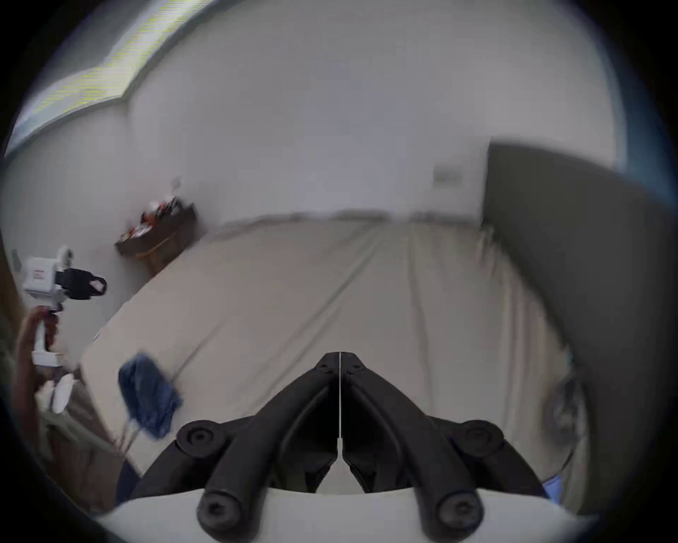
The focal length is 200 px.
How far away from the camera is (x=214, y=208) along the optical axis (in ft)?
4.72

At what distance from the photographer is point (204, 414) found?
335 mm

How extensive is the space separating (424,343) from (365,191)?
0.97 meters

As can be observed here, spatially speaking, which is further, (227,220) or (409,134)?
(227,220)

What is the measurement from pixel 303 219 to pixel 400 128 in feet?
2.81

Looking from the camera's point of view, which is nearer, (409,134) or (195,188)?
(409,134)

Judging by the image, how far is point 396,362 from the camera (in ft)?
1.46

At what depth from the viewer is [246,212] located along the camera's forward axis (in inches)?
55.56

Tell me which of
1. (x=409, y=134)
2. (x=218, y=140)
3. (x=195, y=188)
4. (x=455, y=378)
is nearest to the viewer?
(x=455, y=378)

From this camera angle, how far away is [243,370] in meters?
0.45

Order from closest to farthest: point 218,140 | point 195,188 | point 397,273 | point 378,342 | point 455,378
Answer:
1. point 455,378
2. point 378,342
3. point 397,273
4. point 218,140
5. point 195,188

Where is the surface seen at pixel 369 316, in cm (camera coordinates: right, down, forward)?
(9.1, 12.9, 57.7)

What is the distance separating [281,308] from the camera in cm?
63.7

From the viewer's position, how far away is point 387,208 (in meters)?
1.19

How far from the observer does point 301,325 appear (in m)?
0.57

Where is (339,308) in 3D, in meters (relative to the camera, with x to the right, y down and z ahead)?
(0.001, 0.111, 0.617)

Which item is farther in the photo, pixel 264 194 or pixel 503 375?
pixel 264 194

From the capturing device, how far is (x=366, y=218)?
1.24 m

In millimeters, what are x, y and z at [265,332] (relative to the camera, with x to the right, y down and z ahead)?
(-219, 180, 556)

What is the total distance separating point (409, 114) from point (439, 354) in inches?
45.06

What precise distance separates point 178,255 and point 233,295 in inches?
53.54

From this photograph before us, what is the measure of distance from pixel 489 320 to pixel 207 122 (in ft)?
6.48

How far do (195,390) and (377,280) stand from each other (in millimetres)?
678
